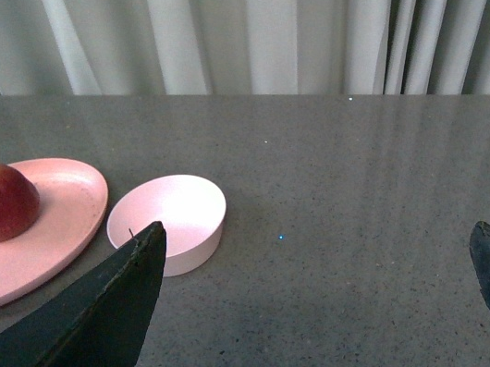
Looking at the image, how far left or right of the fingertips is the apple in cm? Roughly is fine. left: 30 cm
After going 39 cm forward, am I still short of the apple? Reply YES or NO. NO
